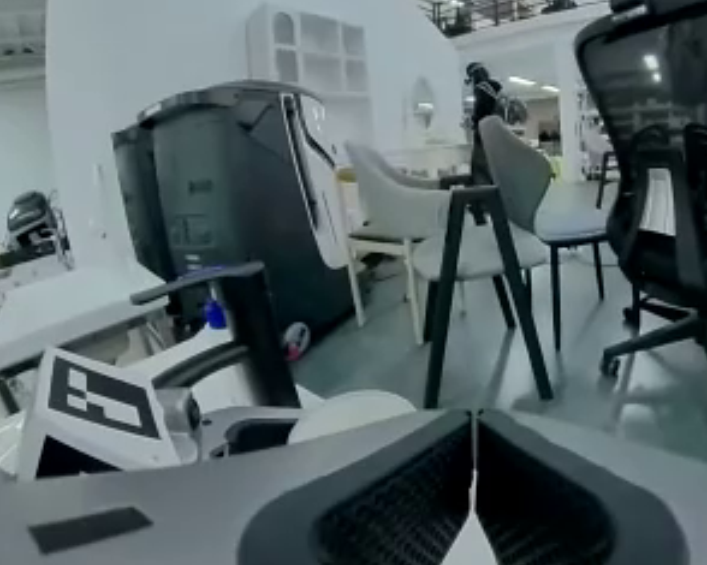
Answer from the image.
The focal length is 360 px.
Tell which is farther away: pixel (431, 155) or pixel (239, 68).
Pixel (431, 155).
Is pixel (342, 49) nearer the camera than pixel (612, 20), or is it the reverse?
Pixel (612, 20).
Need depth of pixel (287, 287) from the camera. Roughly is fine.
5 ft.
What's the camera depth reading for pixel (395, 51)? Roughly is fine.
11 ft.
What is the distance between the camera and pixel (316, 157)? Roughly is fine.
5 ft.
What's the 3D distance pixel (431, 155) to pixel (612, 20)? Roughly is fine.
10 ft.
